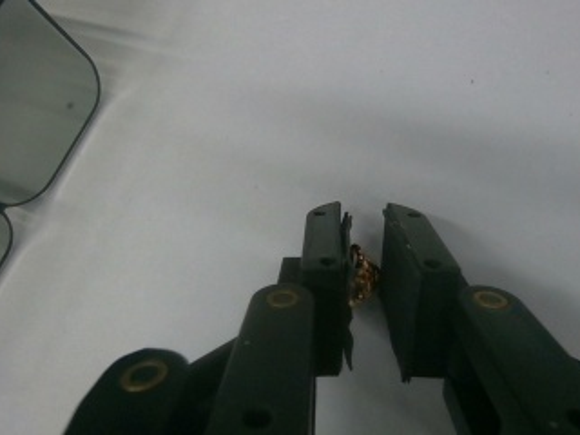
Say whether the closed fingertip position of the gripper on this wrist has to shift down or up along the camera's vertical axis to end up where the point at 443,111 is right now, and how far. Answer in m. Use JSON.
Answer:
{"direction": "up", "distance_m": 0.040}

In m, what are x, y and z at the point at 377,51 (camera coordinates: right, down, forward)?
(0.031, -0.057, 0.134)

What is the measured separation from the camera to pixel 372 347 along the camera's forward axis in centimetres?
10.4

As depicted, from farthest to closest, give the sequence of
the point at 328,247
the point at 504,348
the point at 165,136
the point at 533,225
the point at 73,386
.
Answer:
the point at 165,136, the point at 73,386, the point at 533,225, the point at 328,247, the point at 504,348

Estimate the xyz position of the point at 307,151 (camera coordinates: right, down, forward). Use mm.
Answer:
(6, -21, 128)

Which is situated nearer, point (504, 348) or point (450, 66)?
point (504, 348)

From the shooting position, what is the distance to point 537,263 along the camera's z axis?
0.325ft

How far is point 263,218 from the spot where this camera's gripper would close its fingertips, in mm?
30

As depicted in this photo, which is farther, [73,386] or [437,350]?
[73,386]

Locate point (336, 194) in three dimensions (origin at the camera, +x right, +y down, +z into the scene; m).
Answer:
(0.014, -0.007, 0.121)

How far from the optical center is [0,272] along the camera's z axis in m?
0.14

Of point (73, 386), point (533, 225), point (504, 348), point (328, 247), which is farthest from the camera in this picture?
point (73, 386)

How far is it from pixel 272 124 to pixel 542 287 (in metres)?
0.10

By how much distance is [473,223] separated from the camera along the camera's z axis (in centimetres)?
10.7

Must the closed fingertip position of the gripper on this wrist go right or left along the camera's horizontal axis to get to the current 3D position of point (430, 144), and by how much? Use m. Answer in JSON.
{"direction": "right", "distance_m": 0.025}

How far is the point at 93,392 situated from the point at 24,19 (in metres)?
0.20

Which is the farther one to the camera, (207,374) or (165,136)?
(165,136)

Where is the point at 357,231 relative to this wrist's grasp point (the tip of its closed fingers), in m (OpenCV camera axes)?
(0.002, -0.002, 0.004)

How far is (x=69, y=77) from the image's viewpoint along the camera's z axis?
0.17 meters

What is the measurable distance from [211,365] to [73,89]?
0.14 metres

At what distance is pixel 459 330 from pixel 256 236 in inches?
2.81

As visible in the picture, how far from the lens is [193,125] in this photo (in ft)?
0.47

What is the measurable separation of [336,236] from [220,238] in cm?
5.3

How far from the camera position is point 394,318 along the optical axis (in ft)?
0.27

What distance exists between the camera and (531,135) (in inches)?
4.34

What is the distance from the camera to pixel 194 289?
0.12 metres

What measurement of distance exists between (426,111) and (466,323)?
0.08 m
